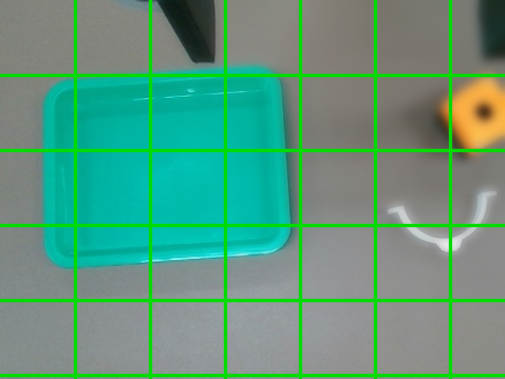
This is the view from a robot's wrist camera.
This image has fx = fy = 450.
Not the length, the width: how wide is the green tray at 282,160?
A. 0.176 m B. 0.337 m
B.
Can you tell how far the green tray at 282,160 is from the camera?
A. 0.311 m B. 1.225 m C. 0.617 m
C.
